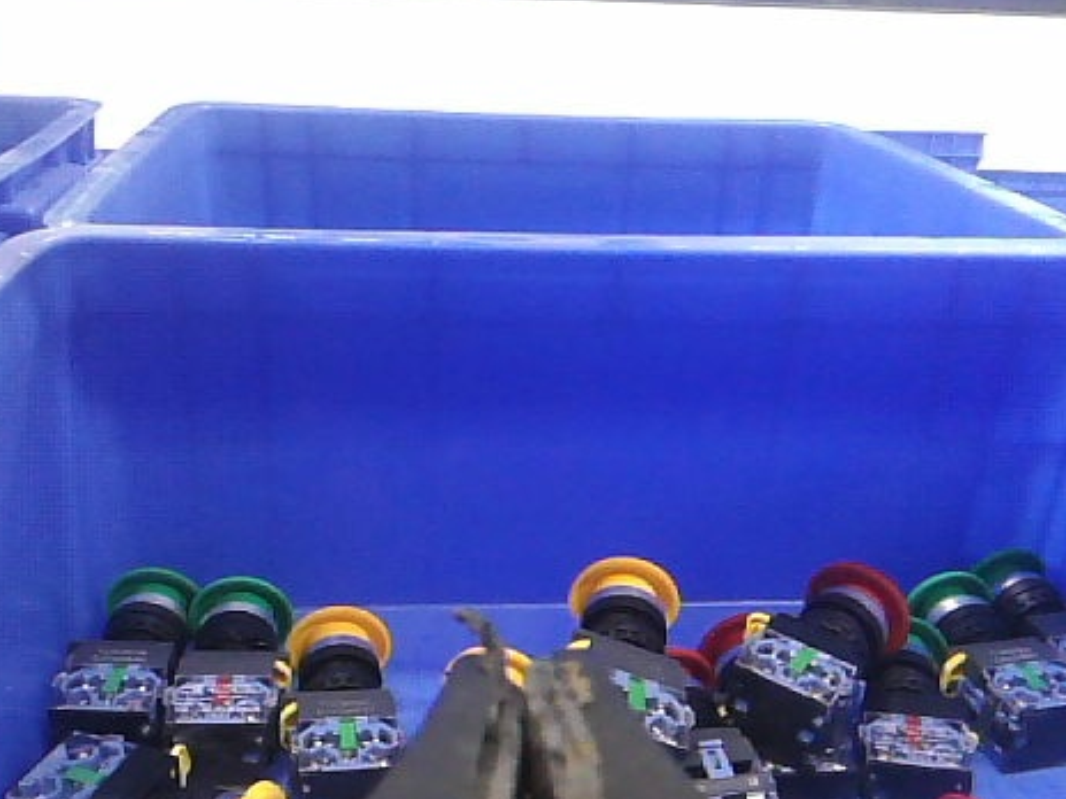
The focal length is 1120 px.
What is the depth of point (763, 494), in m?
0.465
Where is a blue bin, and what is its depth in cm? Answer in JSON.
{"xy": [407, 423], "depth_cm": 43.7}
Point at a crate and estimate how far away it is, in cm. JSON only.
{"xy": [212, 164], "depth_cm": 70.1}
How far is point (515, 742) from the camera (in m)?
0.111
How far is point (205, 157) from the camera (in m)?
0.696
